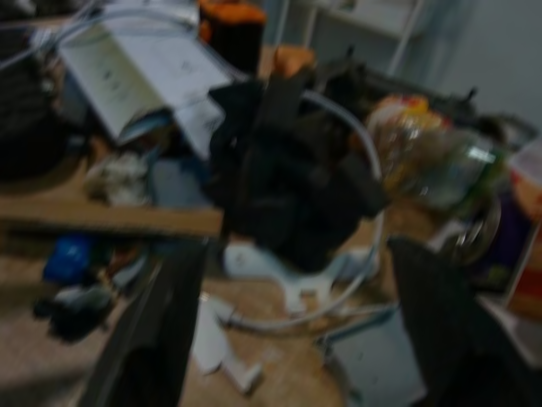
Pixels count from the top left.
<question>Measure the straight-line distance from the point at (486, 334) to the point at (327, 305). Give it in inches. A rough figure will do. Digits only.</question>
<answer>6</answer>
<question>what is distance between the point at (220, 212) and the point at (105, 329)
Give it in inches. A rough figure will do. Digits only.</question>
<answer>4</answer>
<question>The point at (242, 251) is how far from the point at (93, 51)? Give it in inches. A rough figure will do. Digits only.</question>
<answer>8</answer>
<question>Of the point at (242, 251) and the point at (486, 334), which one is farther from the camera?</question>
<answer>point at (242, 251)</answer>
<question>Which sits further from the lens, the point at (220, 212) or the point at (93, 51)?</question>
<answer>point at (93, 51)</answer>
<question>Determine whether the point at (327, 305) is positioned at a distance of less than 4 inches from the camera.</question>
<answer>no</answer>
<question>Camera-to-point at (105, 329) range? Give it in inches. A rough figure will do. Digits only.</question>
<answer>8</answer>
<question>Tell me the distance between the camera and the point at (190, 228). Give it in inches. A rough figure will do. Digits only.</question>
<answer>9</answer>
